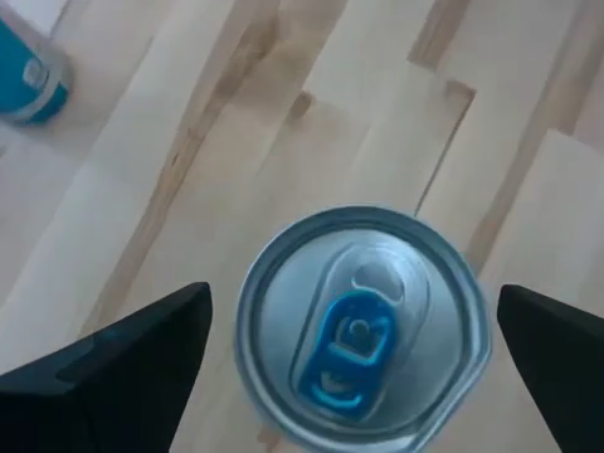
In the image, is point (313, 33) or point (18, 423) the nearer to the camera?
point (18, 423)

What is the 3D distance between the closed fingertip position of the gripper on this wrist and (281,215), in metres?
0.12

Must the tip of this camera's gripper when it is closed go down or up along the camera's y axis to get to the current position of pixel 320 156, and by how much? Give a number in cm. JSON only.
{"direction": "up", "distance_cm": 5.8}

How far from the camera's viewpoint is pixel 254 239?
218mm

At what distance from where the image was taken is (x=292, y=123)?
223 millimetres

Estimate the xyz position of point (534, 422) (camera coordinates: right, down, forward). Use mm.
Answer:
(118, 99, 199)

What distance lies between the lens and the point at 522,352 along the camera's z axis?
0.308 feet

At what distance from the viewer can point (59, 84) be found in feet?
0.73

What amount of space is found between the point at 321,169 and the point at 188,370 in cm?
14.7

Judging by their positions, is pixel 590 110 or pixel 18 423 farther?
pixel 590 110

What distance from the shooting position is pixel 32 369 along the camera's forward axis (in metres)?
0.06

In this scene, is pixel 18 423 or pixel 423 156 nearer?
pixel 18 423

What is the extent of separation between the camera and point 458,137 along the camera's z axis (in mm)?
219

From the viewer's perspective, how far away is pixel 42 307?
220 mm

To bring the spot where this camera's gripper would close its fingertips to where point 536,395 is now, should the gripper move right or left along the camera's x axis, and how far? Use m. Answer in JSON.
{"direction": "right", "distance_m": 0.039}

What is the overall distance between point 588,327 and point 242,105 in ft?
0.64

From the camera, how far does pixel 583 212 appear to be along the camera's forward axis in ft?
0.69

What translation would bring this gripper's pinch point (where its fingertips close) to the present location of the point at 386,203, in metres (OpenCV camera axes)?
(0.031, -0.033, 0.108)

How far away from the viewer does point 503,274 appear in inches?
8.24

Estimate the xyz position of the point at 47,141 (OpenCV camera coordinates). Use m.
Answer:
(-0.140, -0.047, 0.228)

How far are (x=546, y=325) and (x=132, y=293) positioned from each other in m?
0.20

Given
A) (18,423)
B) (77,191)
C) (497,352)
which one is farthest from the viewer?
(77,191)

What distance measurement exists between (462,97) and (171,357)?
204 mm

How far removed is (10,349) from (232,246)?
0.421 ft

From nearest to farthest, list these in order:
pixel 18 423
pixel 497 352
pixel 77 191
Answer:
pixel 18 423 < pixel 497 352 < pixel 77 191

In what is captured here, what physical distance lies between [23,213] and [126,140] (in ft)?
0.22

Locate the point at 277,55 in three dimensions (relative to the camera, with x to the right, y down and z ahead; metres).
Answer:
(-0.013, -0.095, 0.228)
